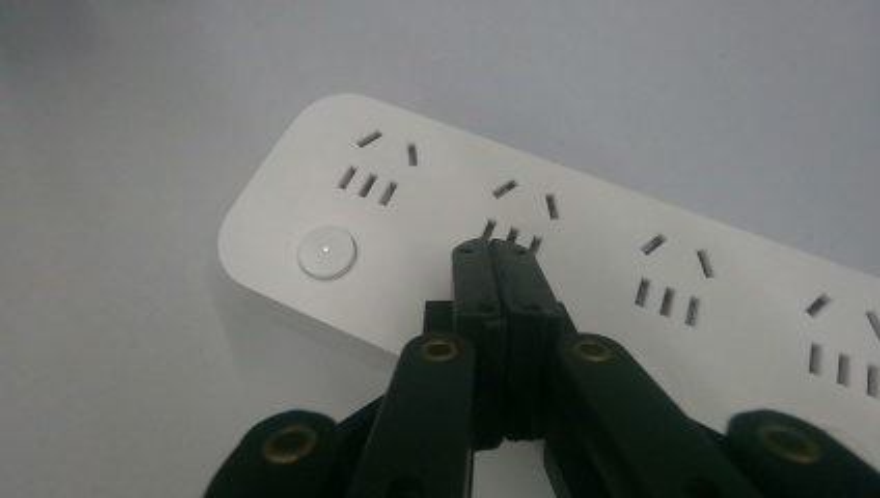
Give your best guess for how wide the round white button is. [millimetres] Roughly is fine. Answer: ~14 millimetres
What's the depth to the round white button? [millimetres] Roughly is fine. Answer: ~118 millimetres
